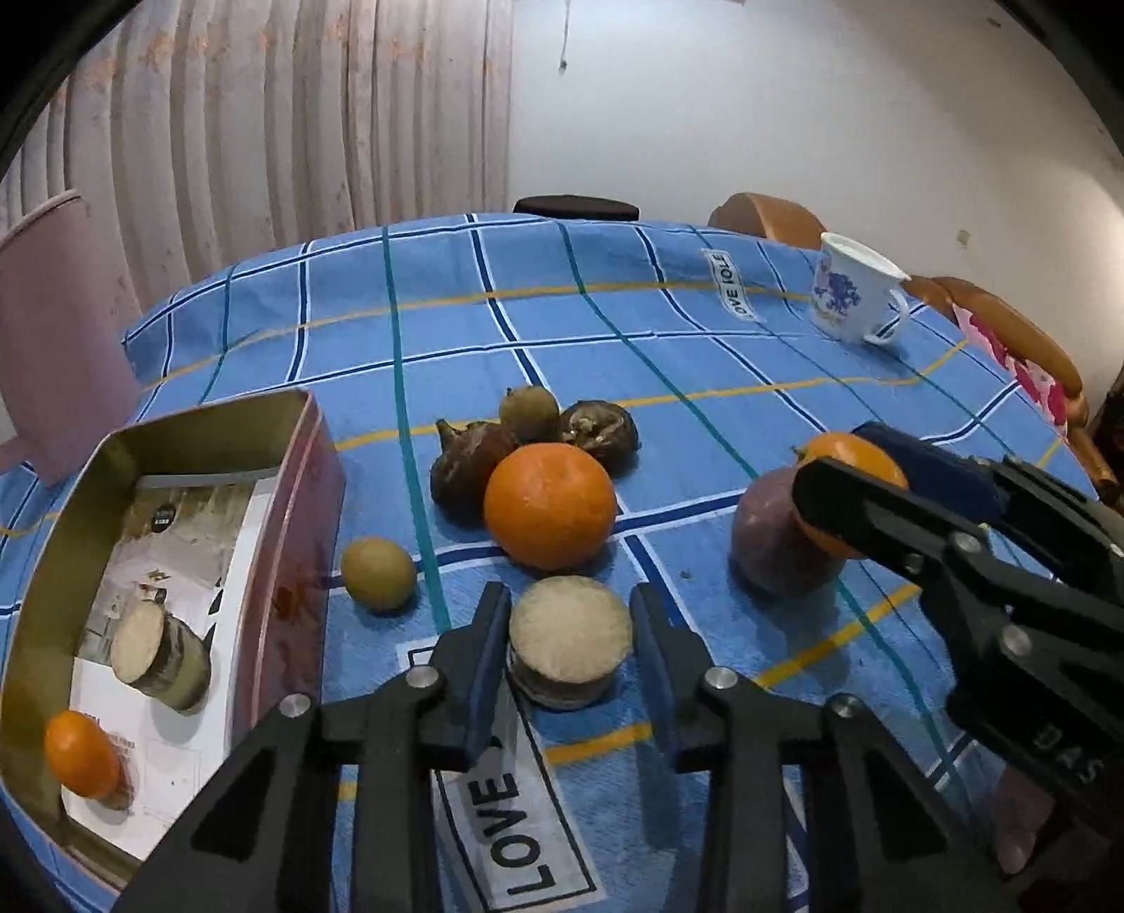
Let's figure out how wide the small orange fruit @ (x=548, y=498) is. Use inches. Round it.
2 in
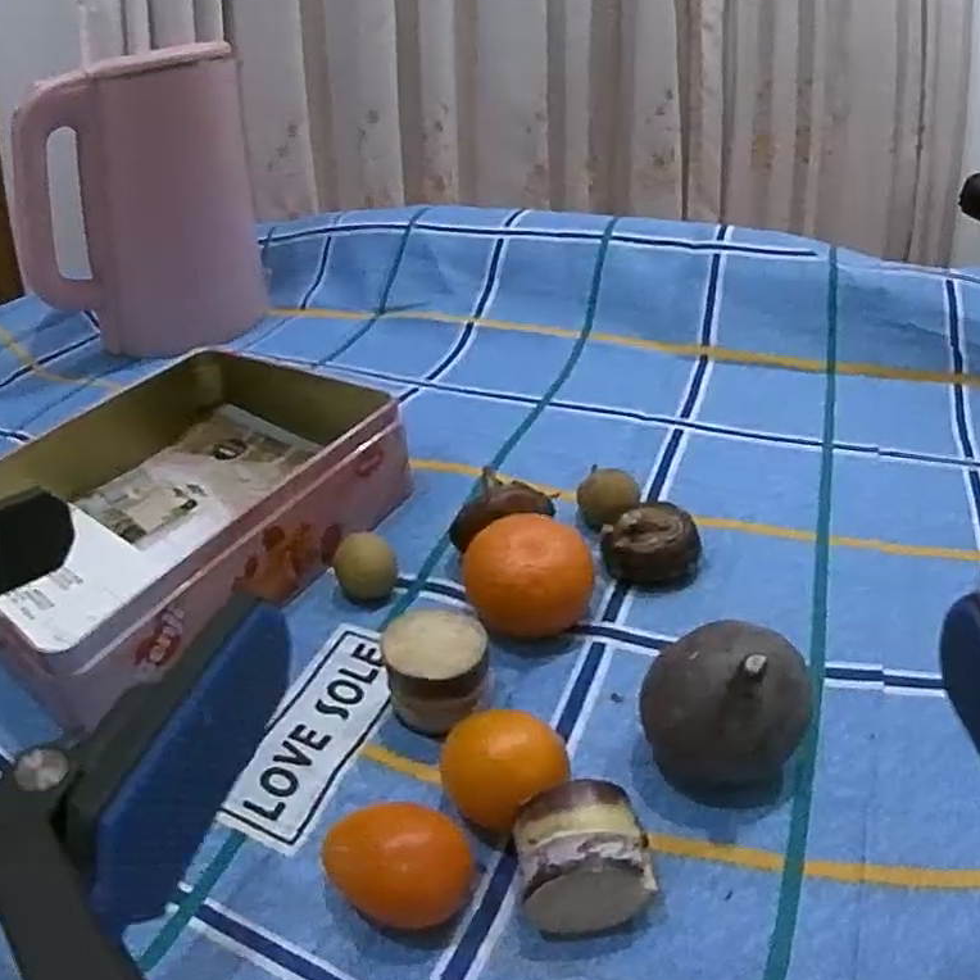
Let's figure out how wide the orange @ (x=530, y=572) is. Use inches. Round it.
2 in
